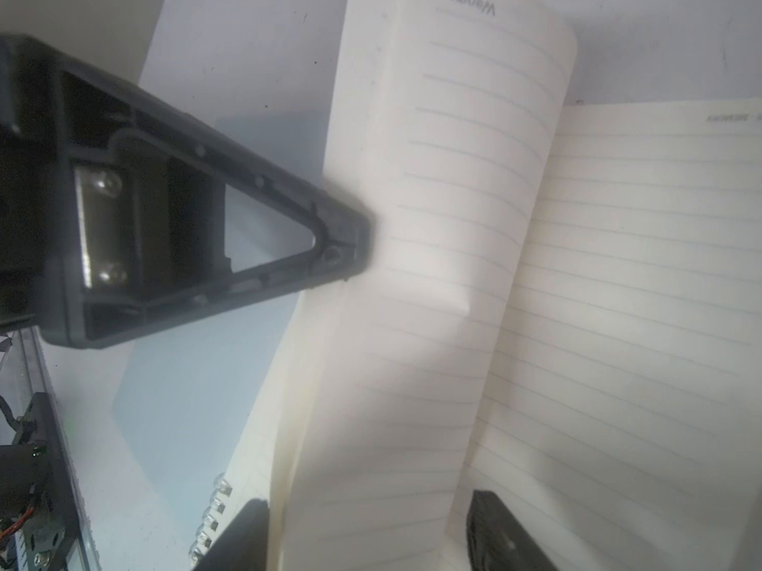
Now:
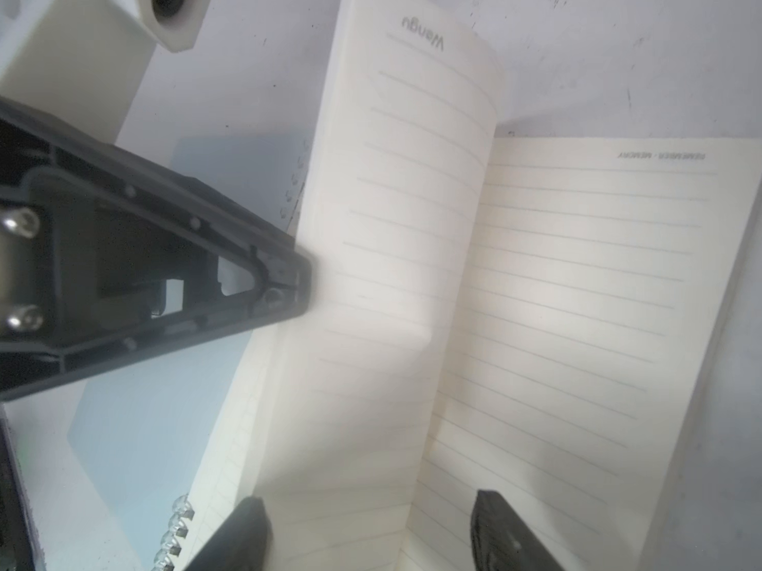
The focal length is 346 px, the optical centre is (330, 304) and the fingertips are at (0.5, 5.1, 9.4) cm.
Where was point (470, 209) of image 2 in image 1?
[534, 175]
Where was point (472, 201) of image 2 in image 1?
[537, 166]
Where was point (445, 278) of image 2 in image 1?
[503, 244]
